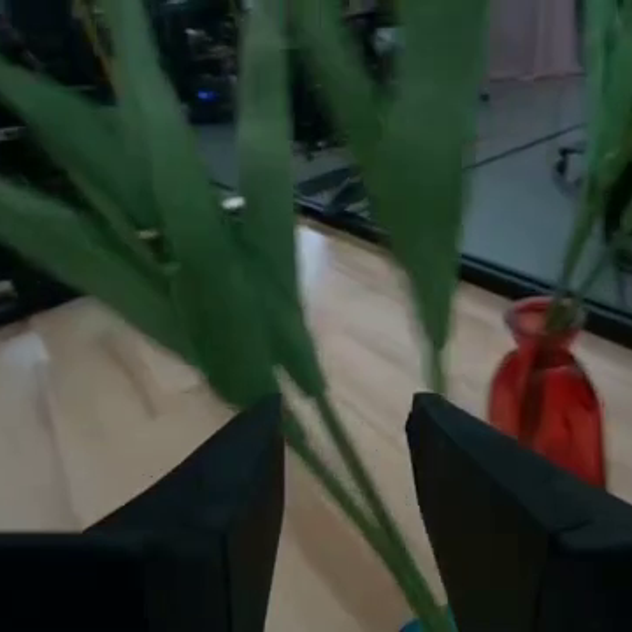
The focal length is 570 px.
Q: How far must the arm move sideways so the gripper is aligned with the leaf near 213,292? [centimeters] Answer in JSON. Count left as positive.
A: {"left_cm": 2.7}
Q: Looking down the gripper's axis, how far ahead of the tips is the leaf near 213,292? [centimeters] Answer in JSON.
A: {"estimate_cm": 1.1}
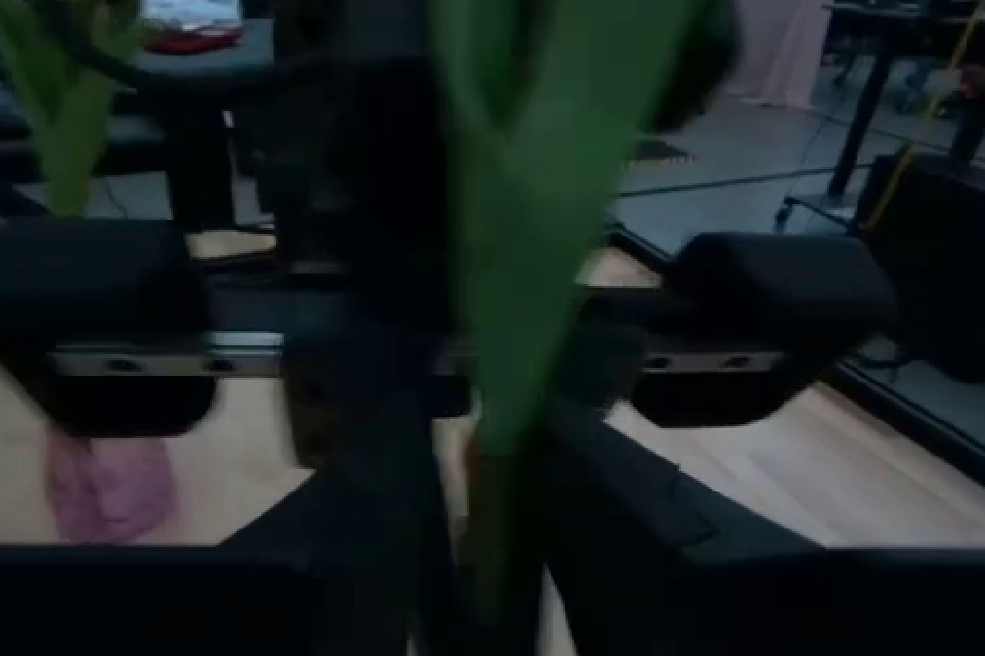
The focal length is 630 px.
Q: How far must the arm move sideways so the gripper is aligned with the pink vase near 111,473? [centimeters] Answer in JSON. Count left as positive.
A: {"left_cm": 18.4}
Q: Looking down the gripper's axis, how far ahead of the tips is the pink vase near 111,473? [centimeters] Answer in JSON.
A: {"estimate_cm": 19.8}
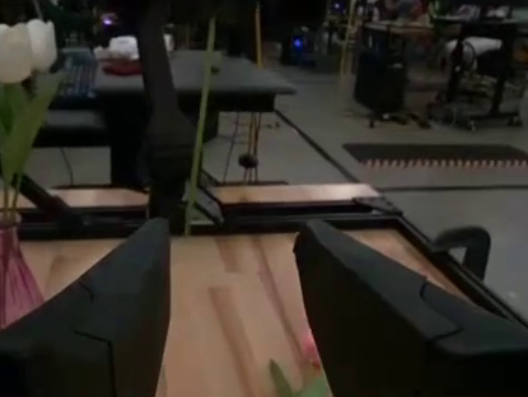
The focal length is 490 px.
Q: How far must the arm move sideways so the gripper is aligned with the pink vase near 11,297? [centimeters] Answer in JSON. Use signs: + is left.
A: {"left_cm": 18.4}
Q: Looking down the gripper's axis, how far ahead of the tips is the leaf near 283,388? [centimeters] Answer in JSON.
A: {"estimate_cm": 25.3}
